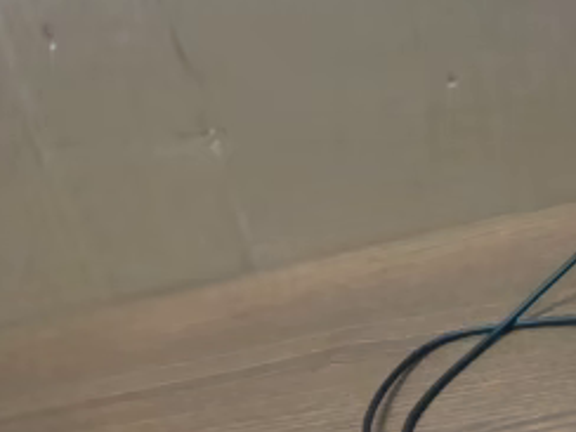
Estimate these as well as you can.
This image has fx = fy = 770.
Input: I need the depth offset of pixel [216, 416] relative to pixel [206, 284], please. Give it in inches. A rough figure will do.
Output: -8 in.
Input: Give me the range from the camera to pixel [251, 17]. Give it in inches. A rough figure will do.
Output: 23 in.
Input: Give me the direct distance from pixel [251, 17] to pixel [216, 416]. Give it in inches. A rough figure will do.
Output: 12 in.
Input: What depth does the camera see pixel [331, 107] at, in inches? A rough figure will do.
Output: 24 in.
